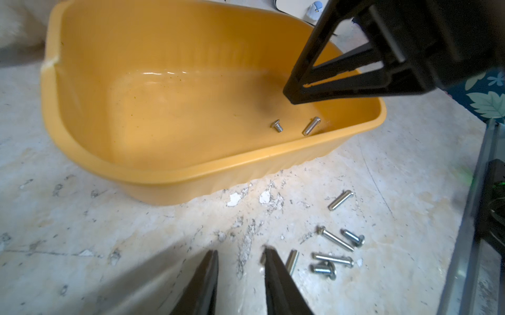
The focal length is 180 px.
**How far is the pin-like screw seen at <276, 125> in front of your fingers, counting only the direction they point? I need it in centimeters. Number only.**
12.8

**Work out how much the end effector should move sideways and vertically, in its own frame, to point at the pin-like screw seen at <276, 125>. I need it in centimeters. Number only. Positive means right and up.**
[+3.5, +3.0]

